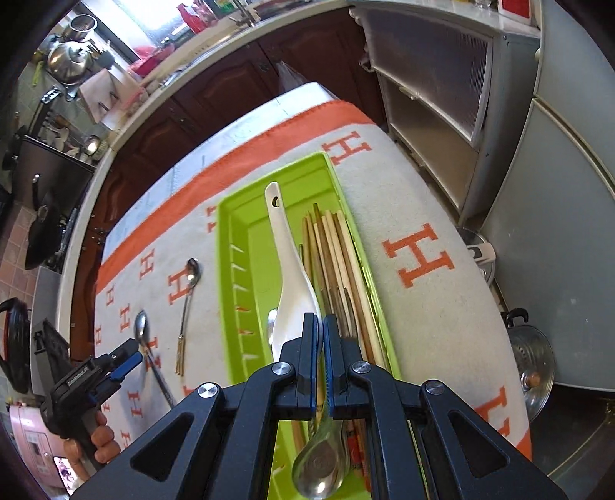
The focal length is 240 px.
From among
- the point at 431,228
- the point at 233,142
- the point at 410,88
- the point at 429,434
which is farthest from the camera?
the point at 410,88

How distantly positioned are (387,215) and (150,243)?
37.1cm

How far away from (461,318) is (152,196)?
555mm

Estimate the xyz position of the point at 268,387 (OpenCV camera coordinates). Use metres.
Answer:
(-0.017, 0.041, 0.070)

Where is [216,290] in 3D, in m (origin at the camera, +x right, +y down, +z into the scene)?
(-0.109, 0.029, 0.238)

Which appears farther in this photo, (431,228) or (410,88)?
(410,88)

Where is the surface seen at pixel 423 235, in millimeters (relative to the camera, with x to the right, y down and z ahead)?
(88, -23, 182)

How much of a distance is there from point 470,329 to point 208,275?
26.3 cm

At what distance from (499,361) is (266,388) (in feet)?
0.557

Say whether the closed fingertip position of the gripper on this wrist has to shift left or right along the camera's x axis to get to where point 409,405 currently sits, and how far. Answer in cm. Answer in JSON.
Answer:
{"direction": "right", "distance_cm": 2.9}

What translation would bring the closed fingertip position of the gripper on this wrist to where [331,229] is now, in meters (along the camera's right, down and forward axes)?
(0.011, -0.066, 0.074)

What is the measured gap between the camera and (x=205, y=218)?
28.7cm

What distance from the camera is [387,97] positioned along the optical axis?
78.4 cm

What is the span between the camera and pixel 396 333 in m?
0.165

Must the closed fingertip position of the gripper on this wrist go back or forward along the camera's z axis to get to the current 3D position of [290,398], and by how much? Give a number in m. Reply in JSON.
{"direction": "back", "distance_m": 0.060}

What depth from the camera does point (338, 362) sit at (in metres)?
0.084

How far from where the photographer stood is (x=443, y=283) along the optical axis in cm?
16.5

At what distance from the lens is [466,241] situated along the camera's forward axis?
2.136 ft

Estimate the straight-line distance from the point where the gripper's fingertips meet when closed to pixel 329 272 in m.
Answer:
0.065

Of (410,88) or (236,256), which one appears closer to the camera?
(236,256)

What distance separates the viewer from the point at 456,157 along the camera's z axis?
56.4 centimetres

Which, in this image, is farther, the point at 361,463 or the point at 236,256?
the point at 236,256

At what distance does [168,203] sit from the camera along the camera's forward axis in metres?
0.348

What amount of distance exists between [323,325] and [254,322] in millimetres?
104

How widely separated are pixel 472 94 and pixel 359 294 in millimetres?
512

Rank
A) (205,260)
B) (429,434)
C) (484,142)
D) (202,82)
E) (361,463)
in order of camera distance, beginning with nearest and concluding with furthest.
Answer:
(429,434), (361,463), (205,260), (484,142), (202,82)

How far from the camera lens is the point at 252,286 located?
0.714ft
